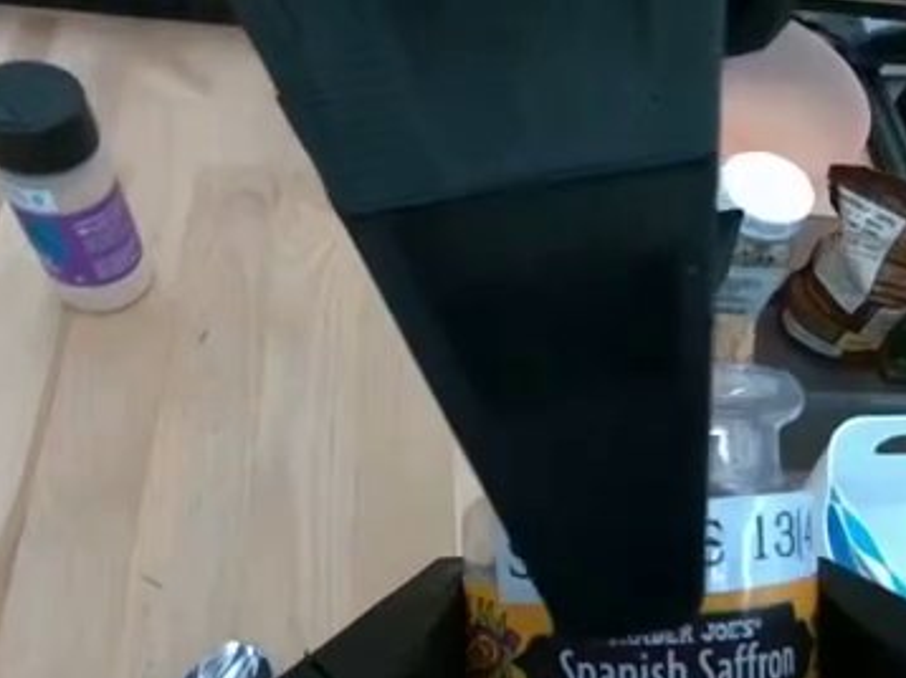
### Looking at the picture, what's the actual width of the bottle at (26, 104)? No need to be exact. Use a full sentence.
The width across the bottle at (26, 104) works out to 4 centimetres.

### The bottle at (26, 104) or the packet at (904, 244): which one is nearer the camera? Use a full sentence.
Between the bottle at (26, 104) and the packet at (904, 244), the one that comes first in depth is the bottle.

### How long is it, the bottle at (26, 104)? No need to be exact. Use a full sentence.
Measured along its longest side, the bottle at (26, 104) is about 11 centimetres.

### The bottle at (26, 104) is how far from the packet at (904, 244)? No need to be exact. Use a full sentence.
Measured point to point, the packet at (904, 244) and the bottle at (26, 104) are 38 centimetres apart.

